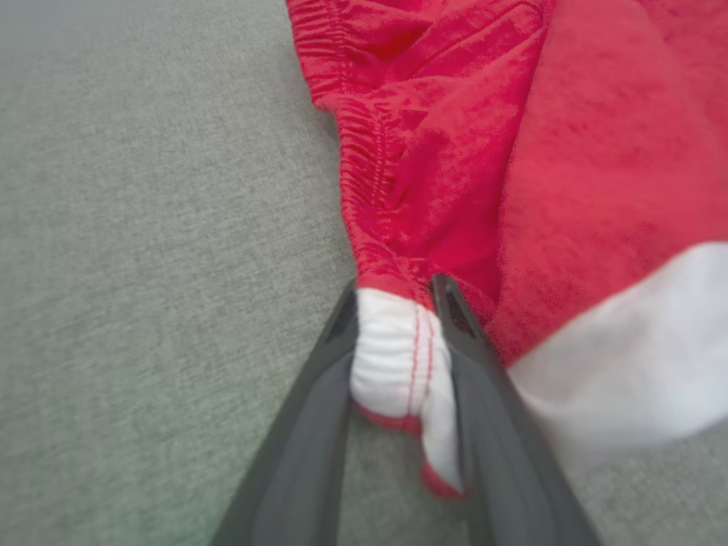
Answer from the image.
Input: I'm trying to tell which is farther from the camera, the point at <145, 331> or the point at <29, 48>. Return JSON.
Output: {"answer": "point at <29, 48>"}
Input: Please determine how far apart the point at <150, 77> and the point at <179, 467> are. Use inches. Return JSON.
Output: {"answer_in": 6.7}
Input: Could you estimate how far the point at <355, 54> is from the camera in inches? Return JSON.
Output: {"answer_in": 6.0}
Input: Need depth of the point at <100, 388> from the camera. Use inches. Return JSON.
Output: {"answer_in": 3.8}
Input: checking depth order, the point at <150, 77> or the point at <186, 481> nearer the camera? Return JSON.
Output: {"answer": "point at <186, 481>"}
